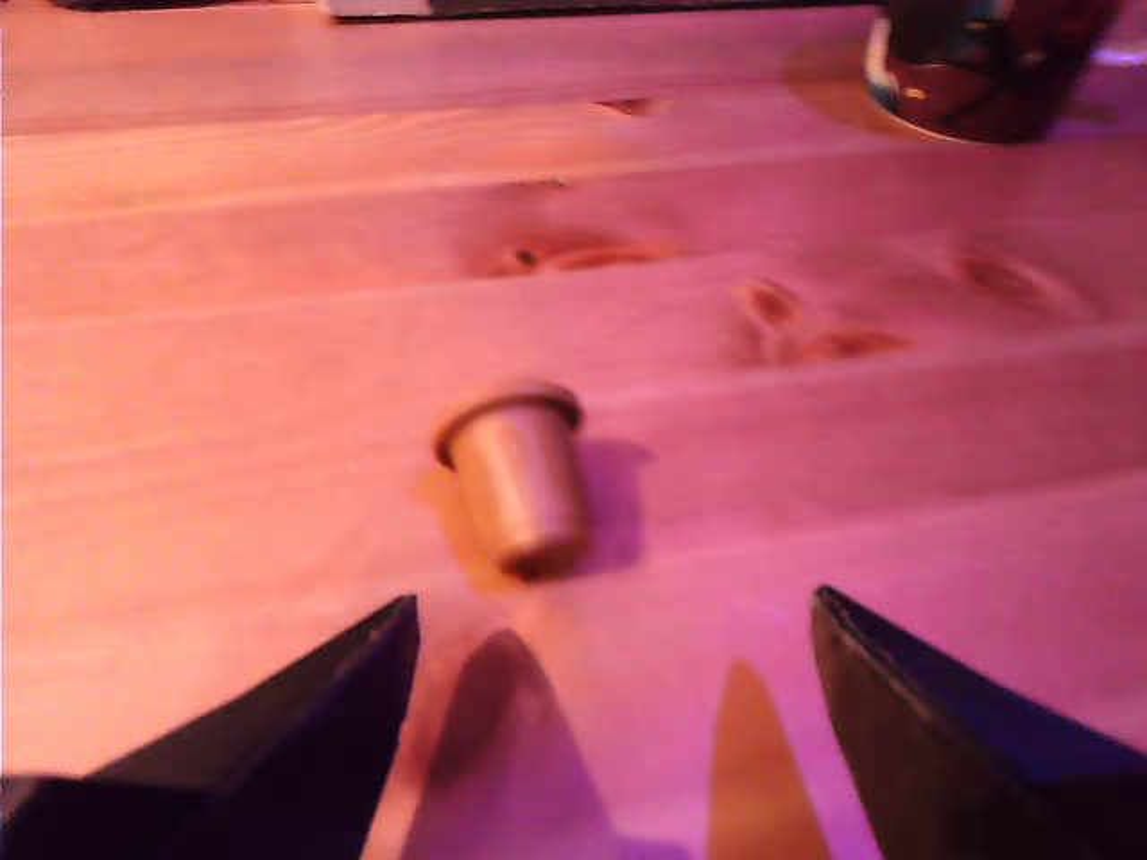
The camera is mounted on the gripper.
How do the capsule and the mug compare, which is closer to the camera? Tell me briefly.
Answer: The capsule sits closer.
Give me the longest visible dimension of the capsule. Answer in metres. Tell me briefly.
Answer: About 0.038m, I think.
What's the as-the-crow-flies distance from the capsule @ (515, 475) to the mug @ (977, 70)? Answer in metres. Tell me briefly.
Answer: I'd say 0.217m.
What width must the gripper clear to close on the capsule? Answer in metres. Tell me briefly.
Answer: Looks like 0.023m.
